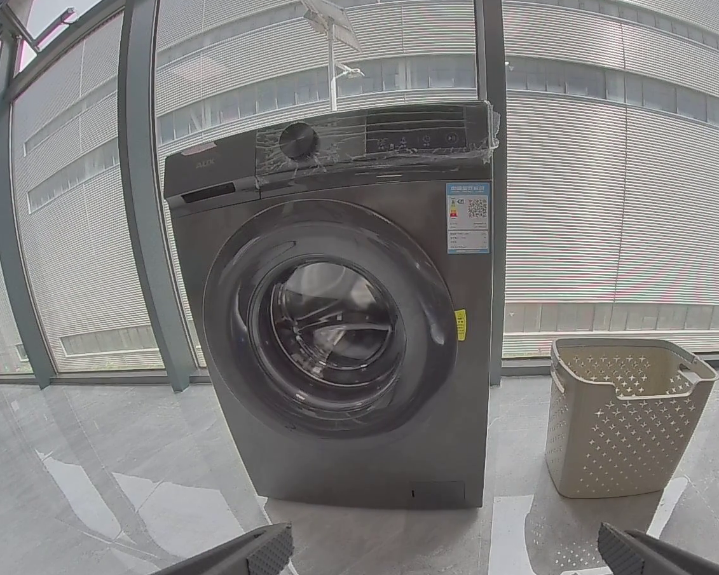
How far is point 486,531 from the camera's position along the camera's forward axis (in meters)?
0.57

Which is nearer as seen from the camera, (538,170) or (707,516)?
(707,516)

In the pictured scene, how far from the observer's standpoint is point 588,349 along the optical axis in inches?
28.44

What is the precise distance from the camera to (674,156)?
962mm

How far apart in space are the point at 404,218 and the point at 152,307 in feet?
4.67

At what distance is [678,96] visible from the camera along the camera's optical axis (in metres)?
0.89

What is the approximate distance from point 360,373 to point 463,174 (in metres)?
0.41

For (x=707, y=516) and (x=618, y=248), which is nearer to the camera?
(x=707, y=516)

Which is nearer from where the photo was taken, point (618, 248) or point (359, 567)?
point (359, 567)

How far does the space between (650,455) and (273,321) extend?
900mm

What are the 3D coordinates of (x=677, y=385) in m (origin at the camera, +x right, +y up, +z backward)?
(0.817, -0.218, -0.578)

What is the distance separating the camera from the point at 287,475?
731mm

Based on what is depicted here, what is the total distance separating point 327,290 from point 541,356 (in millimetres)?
1122

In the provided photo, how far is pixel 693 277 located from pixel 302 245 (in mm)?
1645

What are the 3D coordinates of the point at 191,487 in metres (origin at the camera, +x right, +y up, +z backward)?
(-0.546, -0.571, -0.865)

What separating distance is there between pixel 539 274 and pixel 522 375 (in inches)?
17.31

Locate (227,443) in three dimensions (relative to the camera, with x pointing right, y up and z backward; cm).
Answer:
(-49.3, -52.5, -108.4)

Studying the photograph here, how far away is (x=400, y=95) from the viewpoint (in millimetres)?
1213

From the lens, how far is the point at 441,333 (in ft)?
1.82

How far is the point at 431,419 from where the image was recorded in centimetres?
59.5

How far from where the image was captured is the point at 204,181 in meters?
0.59
